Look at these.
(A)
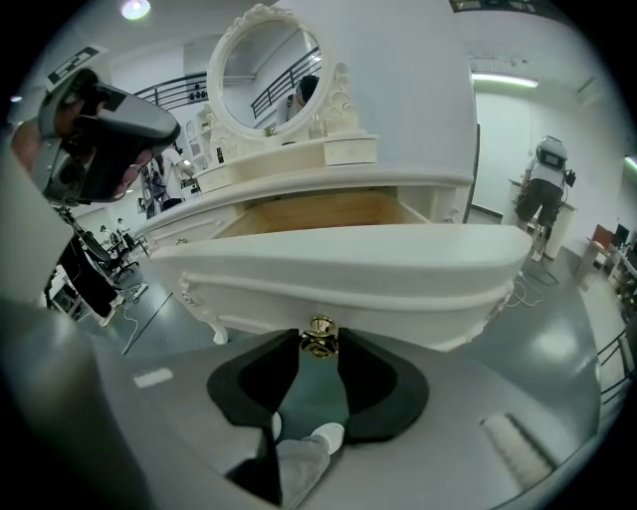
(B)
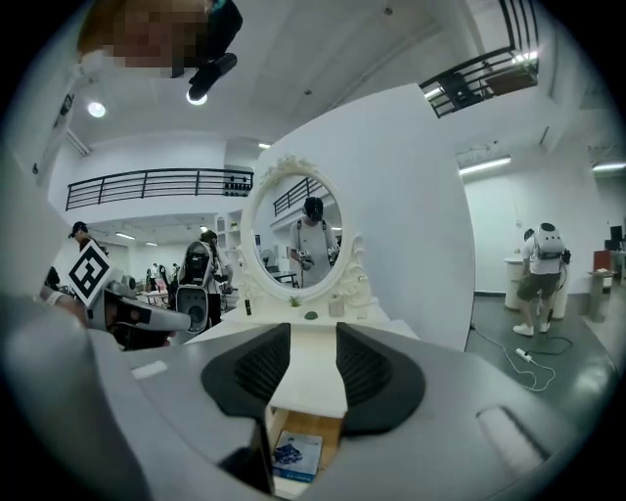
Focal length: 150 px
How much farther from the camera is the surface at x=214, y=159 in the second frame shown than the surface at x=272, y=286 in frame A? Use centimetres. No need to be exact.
322
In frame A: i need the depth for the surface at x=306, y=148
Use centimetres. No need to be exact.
45
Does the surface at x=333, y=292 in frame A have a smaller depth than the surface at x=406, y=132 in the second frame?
yep
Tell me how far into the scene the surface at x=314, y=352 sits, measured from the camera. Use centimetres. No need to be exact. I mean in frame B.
47
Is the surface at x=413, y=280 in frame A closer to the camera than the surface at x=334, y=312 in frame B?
yep
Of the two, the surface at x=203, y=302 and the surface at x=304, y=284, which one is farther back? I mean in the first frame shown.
surface at x=203, y=302
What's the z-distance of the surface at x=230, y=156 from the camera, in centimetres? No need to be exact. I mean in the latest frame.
372
